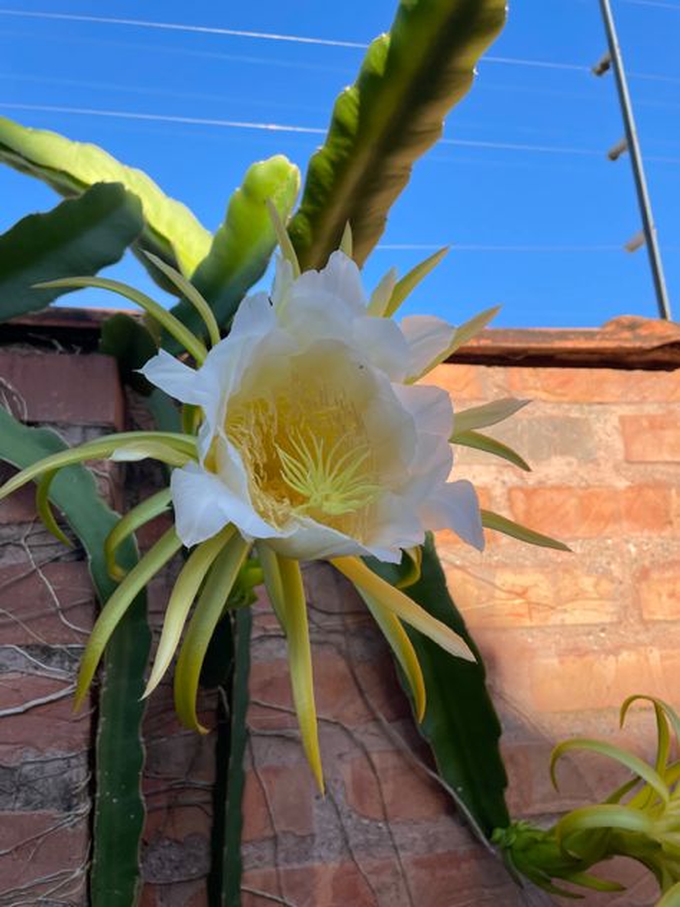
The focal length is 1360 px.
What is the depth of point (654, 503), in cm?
189.7
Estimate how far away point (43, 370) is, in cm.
156.3
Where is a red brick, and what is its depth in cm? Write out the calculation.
Pixel: (532, 596)
Endpoints: (452, 591), (619, 599)
Size in pixels = sqrt((619 - 452)**2 + (599 - 591)**2) = 167 px
Actual size ~ 22.0 cm
Depth = focal length * actual size / size in pixels = 1360 * 22.0 / 167 = 179.2 cm
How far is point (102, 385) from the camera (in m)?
1.57
